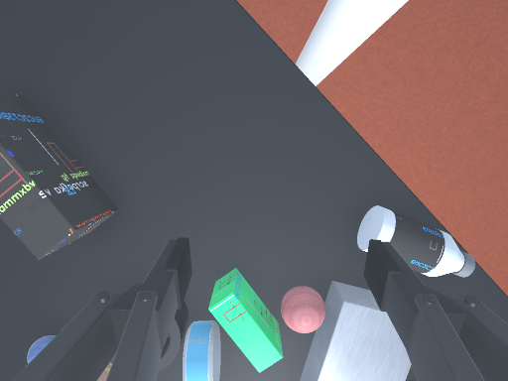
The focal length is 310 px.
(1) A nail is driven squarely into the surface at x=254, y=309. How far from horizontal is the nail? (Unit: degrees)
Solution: About 0°.
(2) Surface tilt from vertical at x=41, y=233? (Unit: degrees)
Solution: About 90°.
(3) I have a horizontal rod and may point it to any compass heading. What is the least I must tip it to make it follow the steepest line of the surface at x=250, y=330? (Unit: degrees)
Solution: About 0°.
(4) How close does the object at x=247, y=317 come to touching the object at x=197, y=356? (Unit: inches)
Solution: About 1 inch.
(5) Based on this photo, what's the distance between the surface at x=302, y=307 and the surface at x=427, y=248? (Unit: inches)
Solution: About 6 inches.
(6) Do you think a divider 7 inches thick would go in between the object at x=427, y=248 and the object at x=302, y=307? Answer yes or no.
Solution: No.
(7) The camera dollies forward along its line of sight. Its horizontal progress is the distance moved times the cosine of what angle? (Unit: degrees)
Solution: About 81°.
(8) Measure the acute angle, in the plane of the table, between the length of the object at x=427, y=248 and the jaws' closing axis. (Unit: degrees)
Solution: About 22°.
